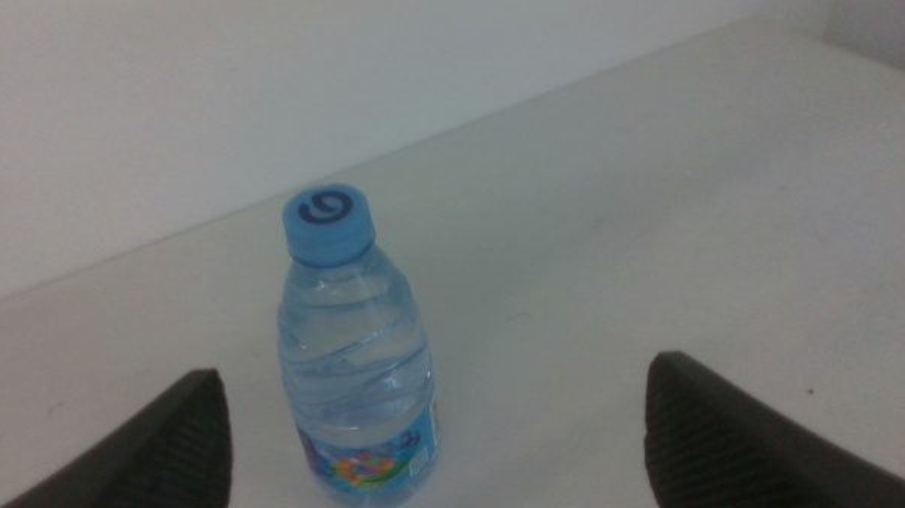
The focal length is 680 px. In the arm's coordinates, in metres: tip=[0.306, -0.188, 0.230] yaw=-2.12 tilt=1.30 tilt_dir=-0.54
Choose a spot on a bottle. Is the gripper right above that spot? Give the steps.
Bottle: at (356, 359)
Spot straight below the gripper: below the image
Offset right in the image: about -0.032 m
Offset up in the image: about 0.105 m
Image right, in the arm's axes = (cos(yaw), sin(yaw)) = (cos(-2.12), sin(-2.12)) = (-0.522, -0.853)
Image up, in the arm's axes = (-sin(yaw), cos(yaw)) = (0.853, -0.522)
Move = offset right * image right + offset up * image up = -0.032 * (-0.522, -0.853) + 0.105 * (0.853, -0.522) = (0.106, -0.028) m
Goal = tip + move = (0.306, -0.188) + (0.106, -0.028) = (0.412, -0.216) m
Distance to move = sqrt(0.106^2 + (-0.028)^2) = 0.110 m
Lined up (within 0.02 m)? 0.110 >= 0.02, so no
